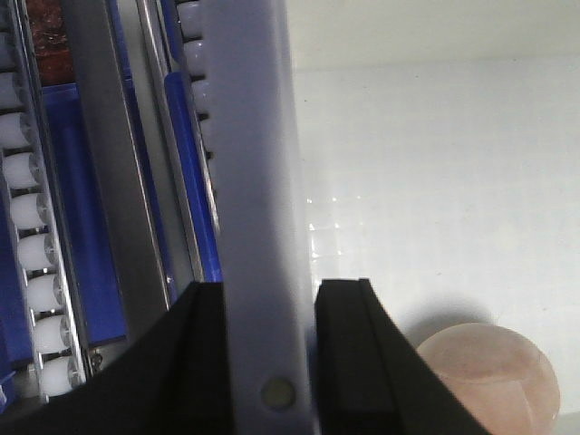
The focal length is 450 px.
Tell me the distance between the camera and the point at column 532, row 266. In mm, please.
301 millimetres

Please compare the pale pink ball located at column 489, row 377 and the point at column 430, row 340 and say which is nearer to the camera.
the pale pink ball located at column 489, row 377

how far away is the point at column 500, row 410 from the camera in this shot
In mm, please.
206 millimetres

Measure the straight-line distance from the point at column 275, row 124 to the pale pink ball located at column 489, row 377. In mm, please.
200 millimetres

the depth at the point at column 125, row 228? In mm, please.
360 millimetres

